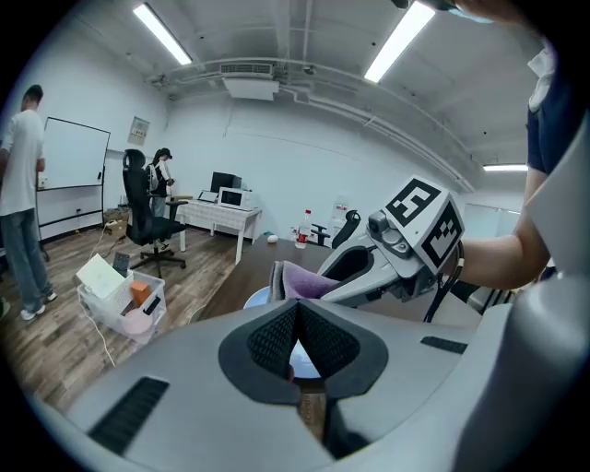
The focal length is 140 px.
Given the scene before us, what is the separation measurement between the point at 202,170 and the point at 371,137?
3840mm

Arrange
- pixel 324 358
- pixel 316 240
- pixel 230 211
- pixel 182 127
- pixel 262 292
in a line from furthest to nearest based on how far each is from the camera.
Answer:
pixel 182 127
pixel 316 240
pixel 230 211
pixel 262 292
pixel 324 358

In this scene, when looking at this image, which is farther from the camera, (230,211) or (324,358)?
(230,211)

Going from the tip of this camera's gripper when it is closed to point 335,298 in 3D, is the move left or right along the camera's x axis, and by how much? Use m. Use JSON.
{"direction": "right", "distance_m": 0.038}

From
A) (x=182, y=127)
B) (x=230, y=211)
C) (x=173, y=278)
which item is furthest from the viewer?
(x=182, y=127)

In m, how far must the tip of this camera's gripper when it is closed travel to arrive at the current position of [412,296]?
0.15

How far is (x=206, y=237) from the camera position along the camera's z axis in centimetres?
261.6

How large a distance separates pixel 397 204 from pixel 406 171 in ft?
12.96

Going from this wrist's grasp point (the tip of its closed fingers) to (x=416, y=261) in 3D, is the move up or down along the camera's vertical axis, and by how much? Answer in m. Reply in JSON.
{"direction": "up", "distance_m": 0.025}

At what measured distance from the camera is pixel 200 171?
2584mm

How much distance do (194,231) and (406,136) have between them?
16.369 feet

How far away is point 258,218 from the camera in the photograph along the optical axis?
2808 millimetres

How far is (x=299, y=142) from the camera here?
2.56 metres

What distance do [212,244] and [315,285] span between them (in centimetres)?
271.4

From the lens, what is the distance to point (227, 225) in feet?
5.67

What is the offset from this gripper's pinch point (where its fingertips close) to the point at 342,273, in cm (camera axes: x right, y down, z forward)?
(6.3, 0.7, 8.8)

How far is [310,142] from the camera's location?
256.1 cm

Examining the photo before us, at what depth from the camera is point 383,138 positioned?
2.56 meters

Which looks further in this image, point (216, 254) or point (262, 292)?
point (216, 254)

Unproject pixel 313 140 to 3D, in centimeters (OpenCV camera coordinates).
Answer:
(39.0, -191.4, 255.3)

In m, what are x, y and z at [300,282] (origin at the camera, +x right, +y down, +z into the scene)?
(0.007, 0.058, 0.158)

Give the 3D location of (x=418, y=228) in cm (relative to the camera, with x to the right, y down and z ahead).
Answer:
(11.2, -0.4, 10.2)

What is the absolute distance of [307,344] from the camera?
0.283ft

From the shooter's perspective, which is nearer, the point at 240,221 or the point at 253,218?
the point at 240,221

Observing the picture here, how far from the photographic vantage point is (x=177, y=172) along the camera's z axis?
254.5 cm

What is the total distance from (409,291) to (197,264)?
2.15m

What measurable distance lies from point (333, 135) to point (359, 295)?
3.29 m
